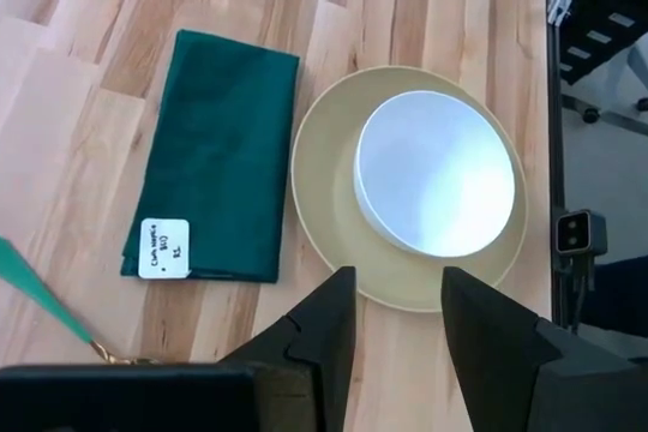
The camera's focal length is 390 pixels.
How far to the side of the end effector does the white tag at column 165, row 250 lie in centimetres?
17.7 to the left

Teleop check — nudging the hand 10 cm forward, would it still be short of the white tag at column 165, row 250? Reply YES or NO.
YES

